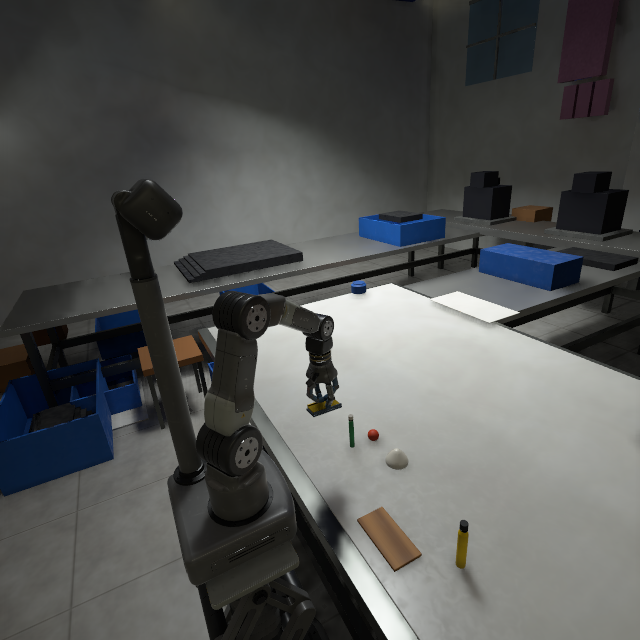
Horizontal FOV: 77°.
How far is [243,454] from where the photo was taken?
81.1 centimetres

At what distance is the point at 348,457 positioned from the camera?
1.261m

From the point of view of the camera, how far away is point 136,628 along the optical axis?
1656 millimetres

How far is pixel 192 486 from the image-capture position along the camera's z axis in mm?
955

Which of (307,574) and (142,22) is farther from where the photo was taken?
(142,22)

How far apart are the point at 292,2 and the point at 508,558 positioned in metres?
6.585

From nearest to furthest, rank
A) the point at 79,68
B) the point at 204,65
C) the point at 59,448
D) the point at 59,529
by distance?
1. the point at 59,529
2. the point at 59,448
3. the point at 79,68
4. the point at 204,65

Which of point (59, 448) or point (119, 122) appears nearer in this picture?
point (59, 448)

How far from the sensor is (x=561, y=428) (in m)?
1.313

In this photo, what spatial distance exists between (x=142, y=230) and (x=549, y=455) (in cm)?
125.8

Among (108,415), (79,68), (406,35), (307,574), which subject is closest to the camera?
(307,574)

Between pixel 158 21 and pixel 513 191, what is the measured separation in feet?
16.796

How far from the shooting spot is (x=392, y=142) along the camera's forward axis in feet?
22.029

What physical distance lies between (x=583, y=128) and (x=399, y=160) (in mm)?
2785

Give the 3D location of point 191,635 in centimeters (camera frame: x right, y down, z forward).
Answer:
(-51.7, 127.0, 161.7)

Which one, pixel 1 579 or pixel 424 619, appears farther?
pixel 1 579

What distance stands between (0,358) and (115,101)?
10.615 feet

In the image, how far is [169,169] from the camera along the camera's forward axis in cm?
531.8

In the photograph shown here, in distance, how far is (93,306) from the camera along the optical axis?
9.990 ft

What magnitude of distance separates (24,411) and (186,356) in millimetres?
1430

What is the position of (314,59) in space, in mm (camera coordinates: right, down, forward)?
(-78, -3714, 5725)

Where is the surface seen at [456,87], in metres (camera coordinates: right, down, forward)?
(2.127, -3.624, 6.259)

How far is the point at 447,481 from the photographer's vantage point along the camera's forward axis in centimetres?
114.3
